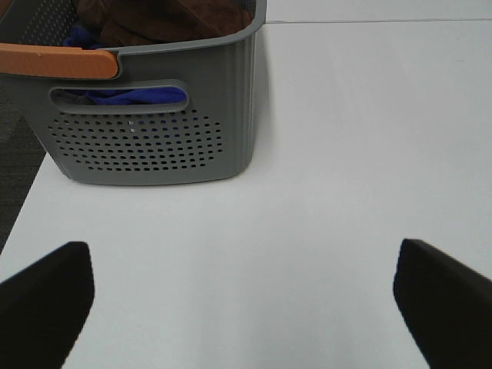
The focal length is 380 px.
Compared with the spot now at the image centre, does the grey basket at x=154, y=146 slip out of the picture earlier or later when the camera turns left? later
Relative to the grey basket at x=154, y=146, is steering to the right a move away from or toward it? away from
